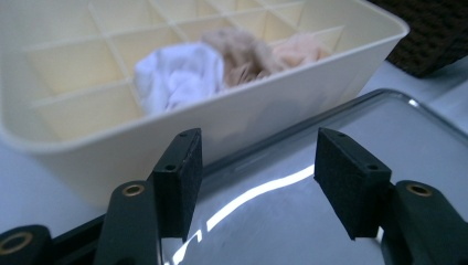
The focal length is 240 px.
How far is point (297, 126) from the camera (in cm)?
21.6
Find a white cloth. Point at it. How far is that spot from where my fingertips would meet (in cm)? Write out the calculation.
Where the fingertips would meet: pixel (254, 148), depth ≈ 11.4 cm
White cloth: pixel (179, 72), depth ≈ 16.1 cm
Ahead = object depth - fingertip depth = 16.1 - 11.4 = 4.7 cm
Right of the fingertips ≈ -4.7 cm
Down from the fingertips ≈ -4.8 cm
Distance = √(ahead² + right² + down²) = √(4.7² + (-4.7)² + (-4.8)²) = 8.2 cm
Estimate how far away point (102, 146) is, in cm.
10.7
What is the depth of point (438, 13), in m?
0.26
